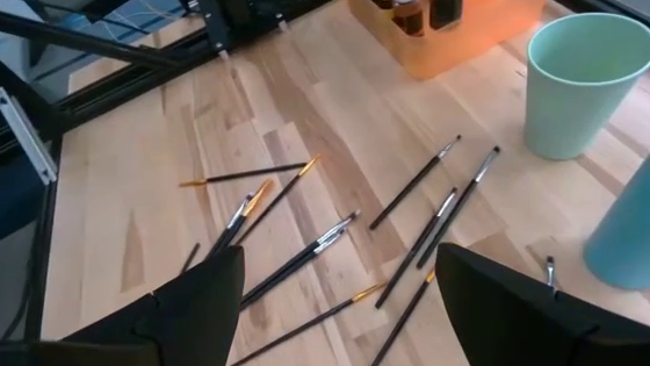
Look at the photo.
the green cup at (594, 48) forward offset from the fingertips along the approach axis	23.9 centimetres
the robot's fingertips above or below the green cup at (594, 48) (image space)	below
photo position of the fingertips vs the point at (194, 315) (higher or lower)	higher
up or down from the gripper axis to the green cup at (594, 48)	up
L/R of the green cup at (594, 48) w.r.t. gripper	right
